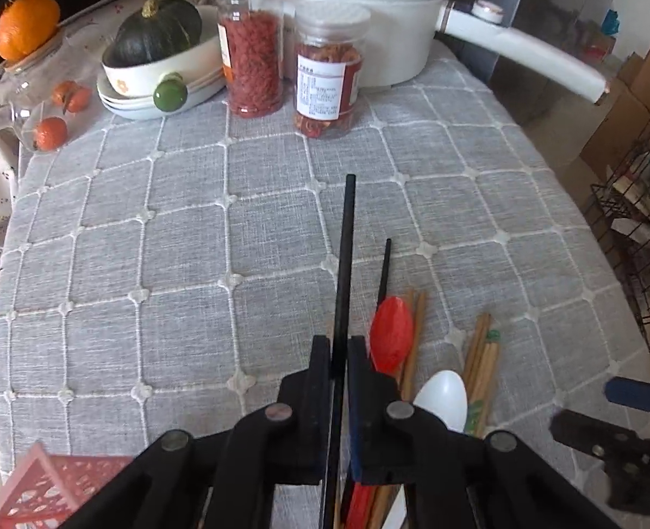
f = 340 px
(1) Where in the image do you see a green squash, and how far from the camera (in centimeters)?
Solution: x=162, y=40, 26.1 cm
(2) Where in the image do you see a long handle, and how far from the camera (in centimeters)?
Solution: x=533, y=54, 26.4 cm
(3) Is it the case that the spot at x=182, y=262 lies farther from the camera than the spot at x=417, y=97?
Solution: no
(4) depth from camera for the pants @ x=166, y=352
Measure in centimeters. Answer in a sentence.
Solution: I can't find the pants in this picture.
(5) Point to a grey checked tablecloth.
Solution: x=179, y=247
